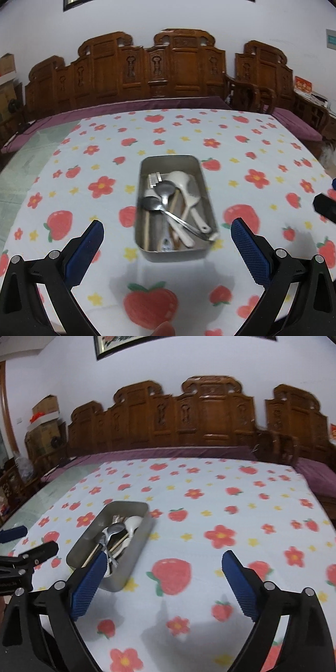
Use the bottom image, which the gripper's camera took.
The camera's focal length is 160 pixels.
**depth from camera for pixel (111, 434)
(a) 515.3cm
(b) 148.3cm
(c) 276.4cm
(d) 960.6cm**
(b) 148.3cm

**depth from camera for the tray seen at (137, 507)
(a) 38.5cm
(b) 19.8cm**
(a) 38.5cm

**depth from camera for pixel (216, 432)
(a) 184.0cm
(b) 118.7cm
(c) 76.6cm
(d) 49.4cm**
(b) 118.7cm

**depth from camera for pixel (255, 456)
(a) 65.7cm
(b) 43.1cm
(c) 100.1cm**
(c) 100.1cm

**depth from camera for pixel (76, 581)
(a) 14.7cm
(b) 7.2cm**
(b) 7.2cm

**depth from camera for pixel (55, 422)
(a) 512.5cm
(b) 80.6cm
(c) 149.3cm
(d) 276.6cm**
(c) 149.3cm

